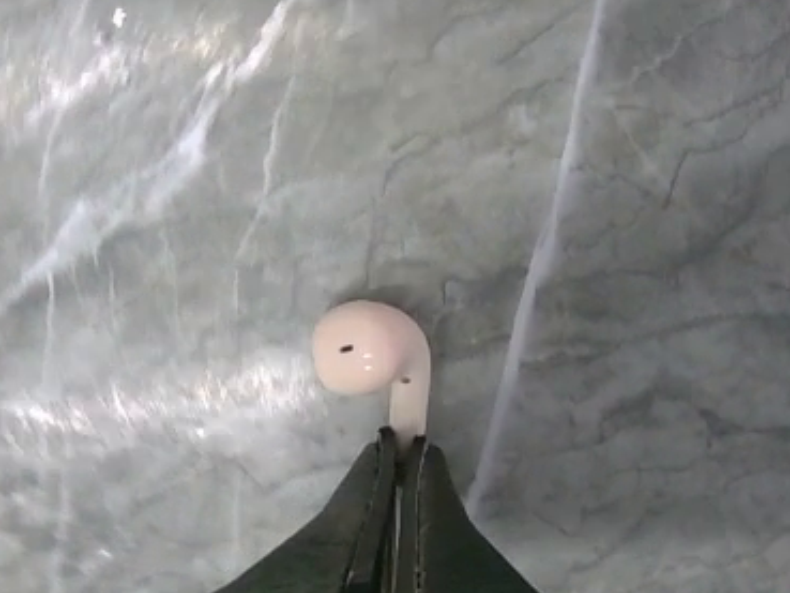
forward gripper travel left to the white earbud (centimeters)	1.0
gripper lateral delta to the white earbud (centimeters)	left by 0.5
